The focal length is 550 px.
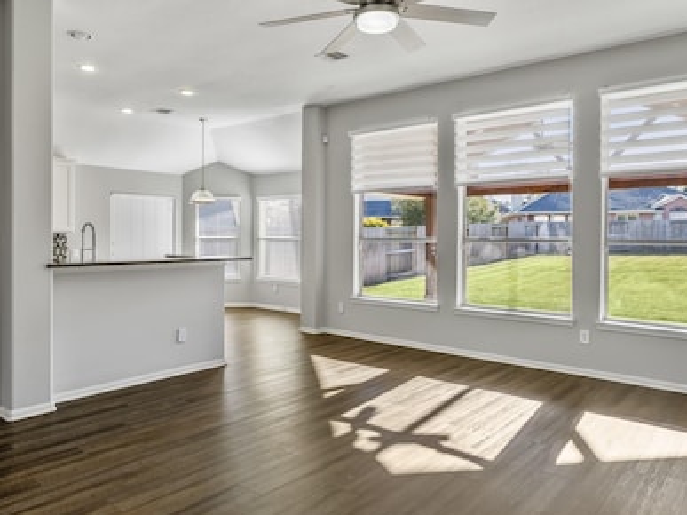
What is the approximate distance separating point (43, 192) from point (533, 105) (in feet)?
14.6

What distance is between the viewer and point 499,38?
464 centimetres

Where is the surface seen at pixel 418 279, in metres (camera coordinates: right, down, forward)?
(0.89, 0.26, 6.59)

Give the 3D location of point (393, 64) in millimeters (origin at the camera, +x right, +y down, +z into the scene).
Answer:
(491, -1925, 5397)

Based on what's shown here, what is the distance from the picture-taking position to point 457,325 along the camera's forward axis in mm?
6020

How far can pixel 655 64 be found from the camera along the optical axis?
469cm

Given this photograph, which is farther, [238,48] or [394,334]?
[394,334]

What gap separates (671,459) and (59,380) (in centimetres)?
423

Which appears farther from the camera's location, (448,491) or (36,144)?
(36,144)

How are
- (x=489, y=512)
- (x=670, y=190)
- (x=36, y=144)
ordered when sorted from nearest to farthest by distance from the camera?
(x=489, y=512) < (x=36, y=144) < (x=670, y=190)

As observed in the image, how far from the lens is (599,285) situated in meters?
5.09

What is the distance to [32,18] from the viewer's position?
372 centimetres

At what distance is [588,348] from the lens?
5.14 m

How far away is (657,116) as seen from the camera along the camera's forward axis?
4728 mm

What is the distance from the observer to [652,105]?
476 cm

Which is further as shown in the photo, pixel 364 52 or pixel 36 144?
pixel 364 52

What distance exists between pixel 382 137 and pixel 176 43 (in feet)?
9.17

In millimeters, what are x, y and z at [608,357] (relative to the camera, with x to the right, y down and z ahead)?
(2373, 895, 5034)

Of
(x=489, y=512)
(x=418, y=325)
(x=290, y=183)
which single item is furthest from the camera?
(x=290, y=183)

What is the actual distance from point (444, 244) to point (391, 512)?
387 cm

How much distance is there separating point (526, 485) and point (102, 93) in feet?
20.1

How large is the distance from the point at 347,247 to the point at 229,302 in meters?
4.03

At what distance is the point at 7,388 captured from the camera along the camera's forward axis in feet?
12.4
